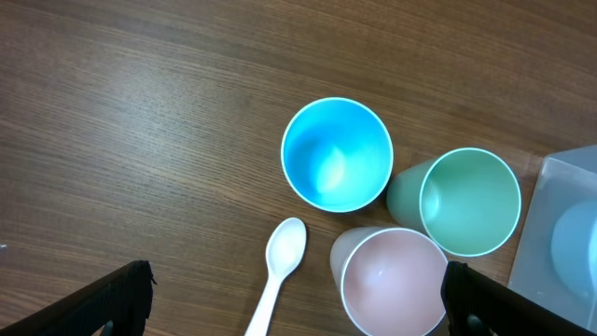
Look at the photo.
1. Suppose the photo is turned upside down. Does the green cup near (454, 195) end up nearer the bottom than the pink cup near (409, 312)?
Yes
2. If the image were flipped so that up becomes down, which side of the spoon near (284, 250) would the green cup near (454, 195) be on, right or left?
Right
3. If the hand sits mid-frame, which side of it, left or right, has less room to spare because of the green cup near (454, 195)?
Right
